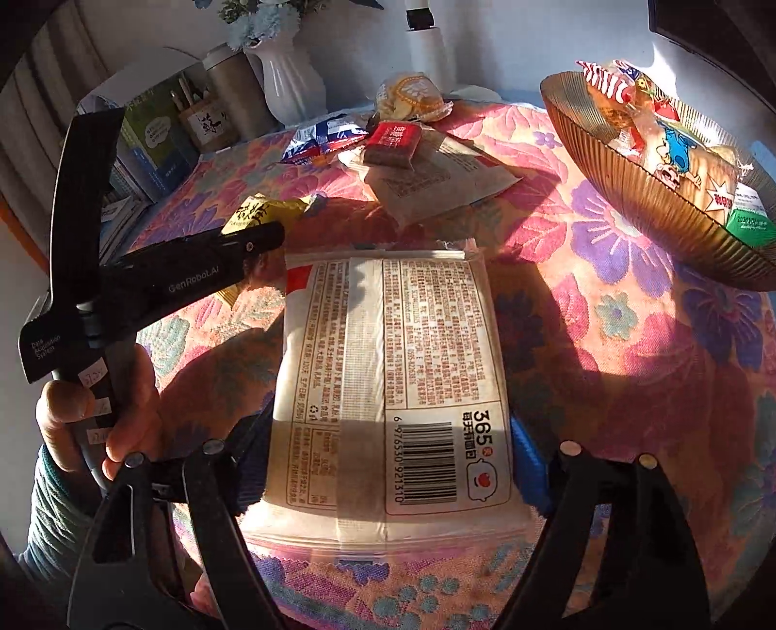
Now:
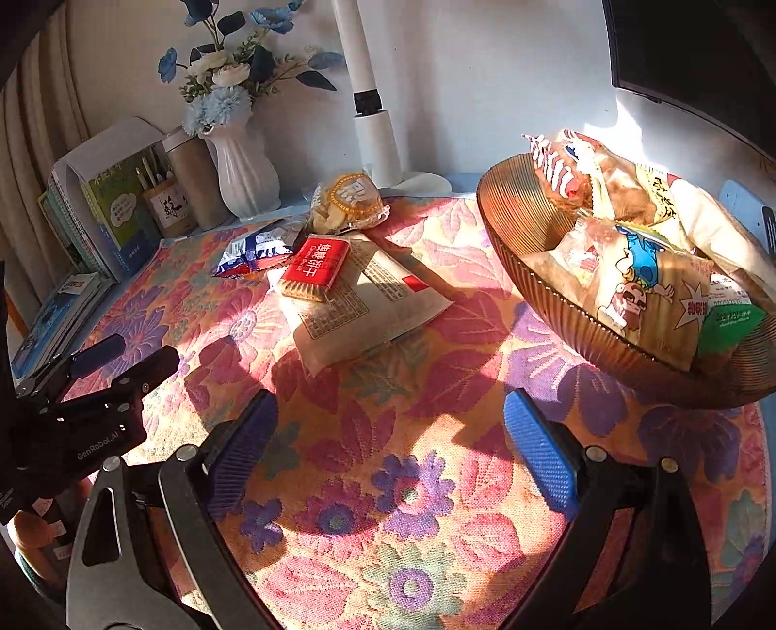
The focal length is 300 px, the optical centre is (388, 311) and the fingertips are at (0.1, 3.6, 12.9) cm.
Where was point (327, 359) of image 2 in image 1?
[414, 215]
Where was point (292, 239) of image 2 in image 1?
[363, 124]
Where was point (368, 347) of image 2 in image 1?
[452, 207]
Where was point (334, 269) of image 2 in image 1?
[413, 144]
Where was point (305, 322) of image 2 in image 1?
[390, 185]
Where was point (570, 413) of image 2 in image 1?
[627, 275]
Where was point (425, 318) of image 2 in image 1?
[497, 189]
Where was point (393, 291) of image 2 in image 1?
[469, 165]
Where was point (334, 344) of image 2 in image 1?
[421, 201]
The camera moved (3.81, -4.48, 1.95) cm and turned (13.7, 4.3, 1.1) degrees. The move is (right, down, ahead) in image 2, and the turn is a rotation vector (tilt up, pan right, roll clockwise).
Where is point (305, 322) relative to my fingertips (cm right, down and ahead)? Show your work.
In image 1: (390, 185)
Lens distortion: small
Without the rotation = (390, 185) rotated by (-13.7, -4.3, -1.1) degrees = (366, 263)
Disparity in x = 366 - 305 = 61 px
Pixels from centre = 366 - 388 = -22 px
Depth = (focal length * move right - pixels from centre * move ahead) / disparity = (300 * 3.81 - (-22) * 1.95) / 61 = (1143 - (-42.9)) / 61 = 1185.9 / 61 = 19.4 cm
Right of the camera = (x - centre x) * depth / focal length = (305 - 388) * 19.4 / 300 = -5.4 cm
Down from the camera = (y - centre y) * depth / focal length = (322 - 311) * 19.4 / 300 = 0.7 cm
From the fingertips = (right, down, depth) - fingertips = (-5.4, 0.7, 19.4) - (0.1, 3.6, 12.9) = (-5.5, -2.9, 6.5) cm
Between the fingers? no
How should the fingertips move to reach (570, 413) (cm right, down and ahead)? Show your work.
In image 1: (627, 275)
Lens distortion: too large to triangulate
Depth: about 13.3 cm
Right of the camera: about 9.8 cm
Down from the camera: about 5.5 cm
From the fingertips = (right, down, depth) - fingertips = (9.8, 5.5, 13.3) - (0.1, 3.6, 12.9) = (9.7, 1.9, 0.4) cm
Between the fingers? no
